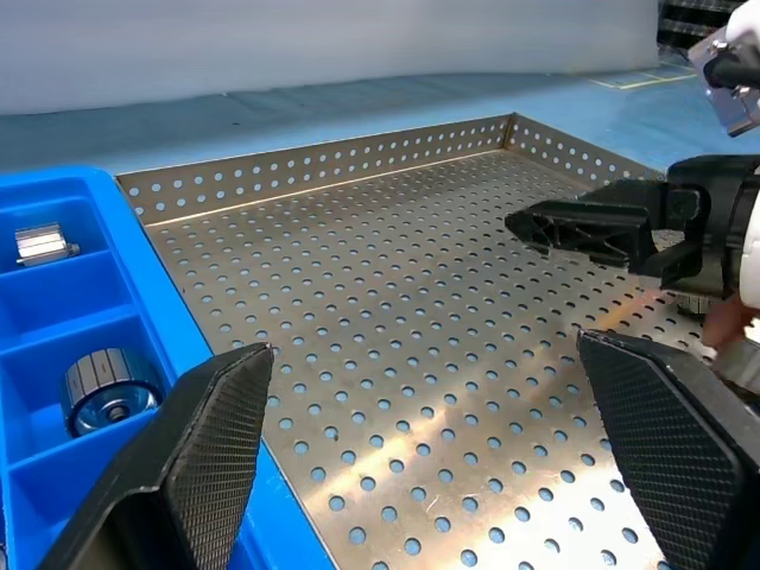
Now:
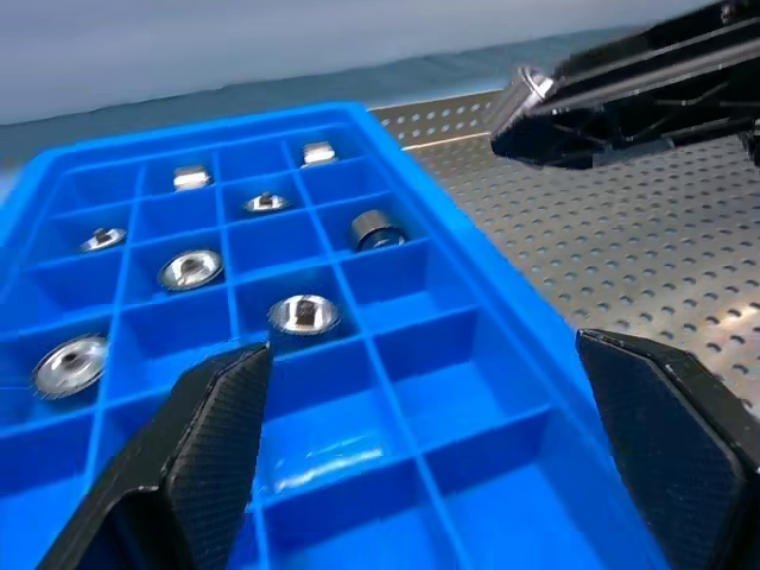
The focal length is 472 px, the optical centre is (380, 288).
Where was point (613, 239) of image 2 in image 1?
[429, 333]
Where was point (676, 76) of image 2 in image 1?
moved
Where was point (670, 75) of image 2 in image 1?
moved
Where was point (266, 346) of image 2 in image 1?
on the gripper
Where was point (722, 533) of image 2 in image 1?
on the gripper
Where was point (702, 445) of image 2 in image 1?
on the gripper
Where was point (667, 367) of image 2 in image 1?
on the gripper
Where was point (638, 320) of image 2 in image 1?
[462, 457]
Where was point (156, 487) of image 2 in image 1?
on the gripper
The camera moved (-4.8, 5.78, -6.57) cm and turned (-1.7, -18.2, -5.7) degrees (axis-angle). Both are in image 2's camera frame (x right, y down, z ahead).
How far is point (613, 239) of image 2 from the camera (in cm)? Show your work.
In image 1: (429, 333)
Lens distortion: small
Corrected for the turn = (429, 333) rotated by (1.7, 18.2, 5.7) degrees = (586, 335)
Shift in y = 335 − 239 = 96 px
Pixels from centre = 335 − 288 = 47 px
Depth = (focal length × move down − pixels from centre × move ahead) ÷ shift = (472 × 5.78 − 47 × (-6.57)) ÷ 96 = (2728.16 − (-308.79)) ÷ 96 = 3036.95 ÷ 96 = 31.6 cm
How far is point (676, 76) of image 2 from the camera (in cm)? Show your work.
In image 1: it moved, so can't triangulate
Depth ≈ 10.2 cm
